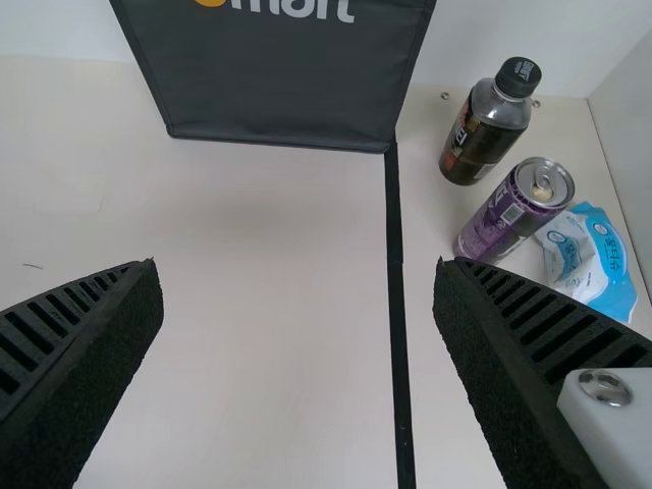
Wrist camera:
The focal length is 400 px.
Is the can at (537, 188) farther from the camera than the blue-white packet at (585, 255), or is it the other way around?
the blue-white packet
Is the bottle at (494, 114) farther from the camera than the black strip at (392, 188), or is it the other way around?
the black strip
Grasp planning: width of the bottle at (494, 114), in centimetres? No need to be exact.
approximately 7cm
